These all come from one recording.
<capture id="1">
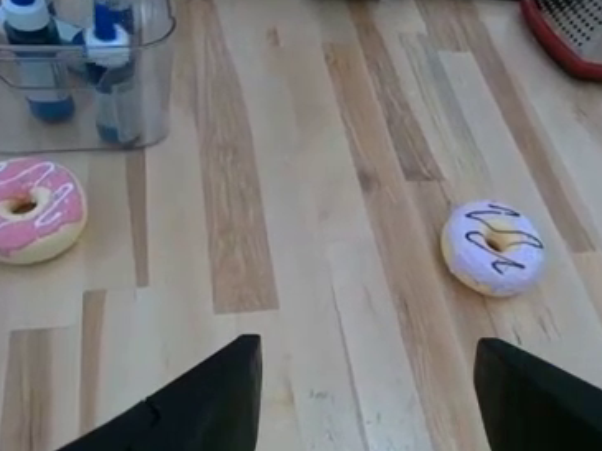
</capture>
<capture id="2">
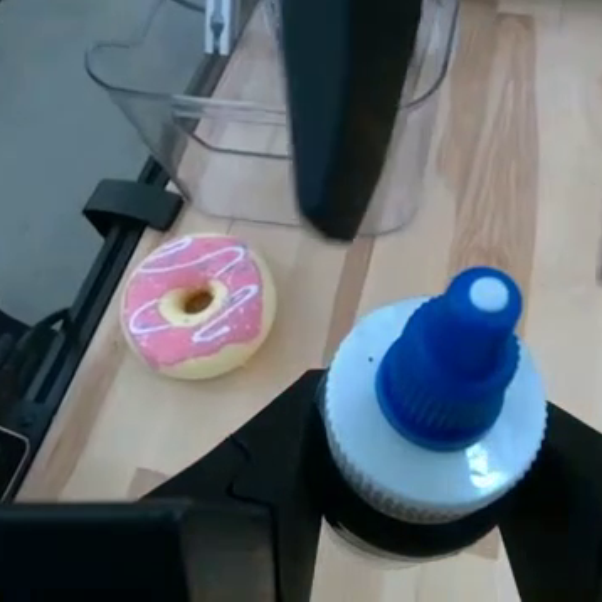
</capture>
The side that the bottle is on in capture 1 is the left.
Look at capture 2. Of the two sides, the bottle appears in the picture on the right.
